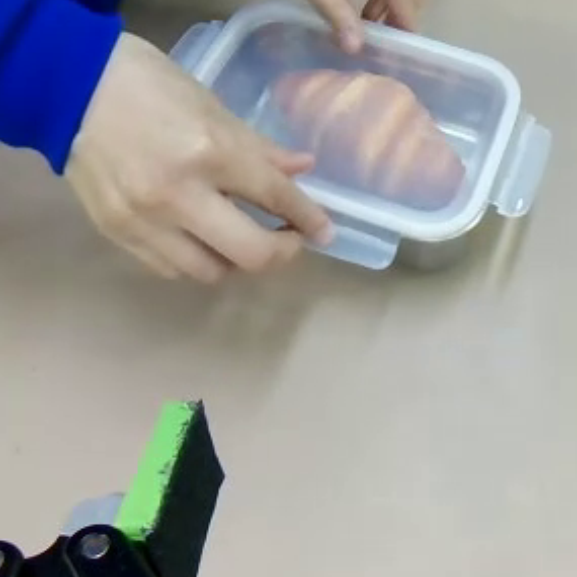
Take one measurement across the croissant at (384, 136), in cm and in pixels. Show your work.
True span ~ 13.2 cm
Endpoints: (269, 101), (461, 160)
Span in pixels = sqrt((461 - 269)**2 + (160 - 101)**2) = 201 px
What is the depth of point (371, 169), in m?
0.431
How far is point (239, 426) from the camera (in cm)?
38.0
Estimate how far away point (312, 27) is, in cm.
47.0
